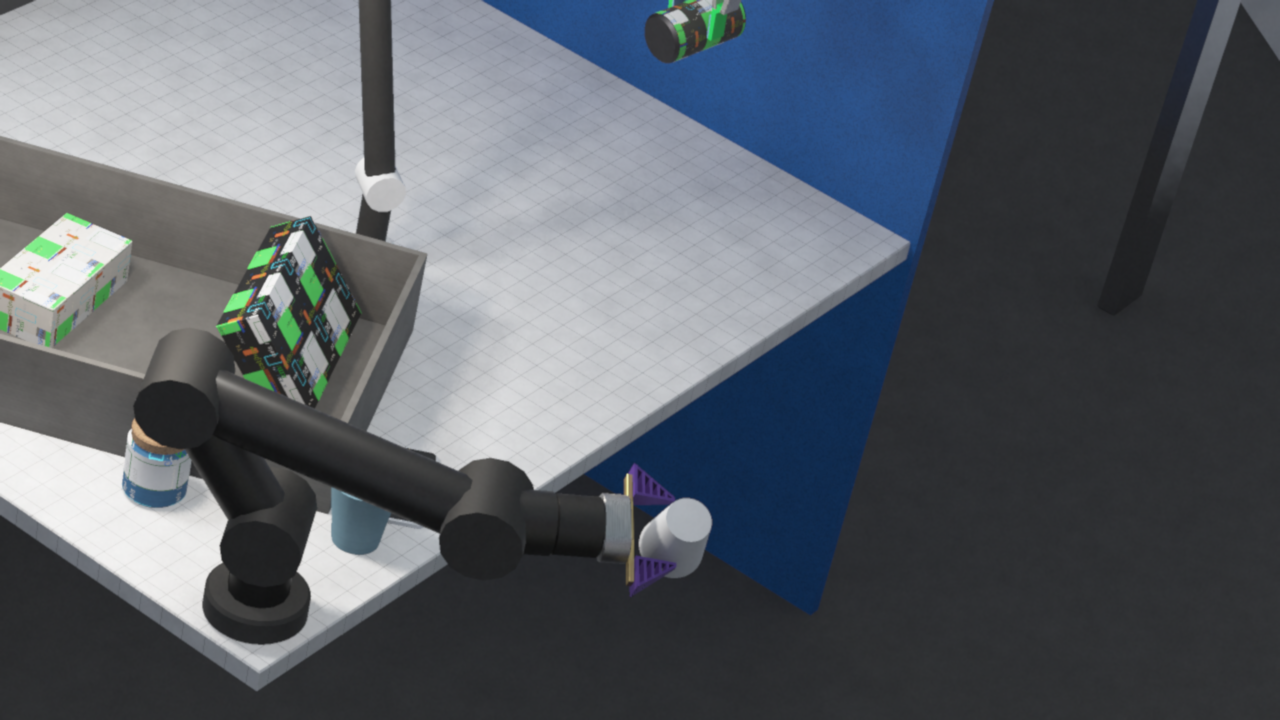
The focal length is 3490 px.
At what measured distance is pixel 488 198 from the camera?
467.3 centimetres

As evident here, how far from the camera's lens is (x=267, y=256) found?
4.227 metres

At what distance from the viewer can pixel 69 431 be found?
4.078m

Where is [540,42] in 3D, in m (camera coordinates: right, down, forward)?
(-0.143, -0.458, 5.027)

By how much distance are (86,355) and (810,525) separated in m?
1.294

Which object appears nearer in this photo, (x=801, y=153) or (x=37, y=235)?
(x=37, y=235)

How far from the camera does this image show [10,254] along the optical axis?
14.301ft

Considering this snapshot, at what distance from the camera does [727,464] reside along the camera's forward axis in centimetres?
515.1

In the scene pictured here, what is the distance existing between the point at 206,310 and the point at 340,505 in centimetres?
47.3

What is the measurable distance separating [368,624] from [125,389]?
101.5cm

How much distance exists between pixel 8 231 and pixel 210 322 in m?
0.297

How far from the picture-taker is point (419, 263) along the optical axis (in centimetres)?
430.7

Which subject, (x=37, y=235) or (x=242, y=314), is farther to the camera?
(x=37, y=235)

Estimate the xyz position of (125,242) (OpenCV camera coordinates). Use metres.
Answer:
(-0.637, -0.145, 4.318)

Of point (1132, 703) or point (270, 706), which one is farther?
point (1132, 703)

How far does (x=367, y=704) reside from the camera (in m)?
4.824

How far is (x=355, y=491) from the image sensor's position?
371.7cm

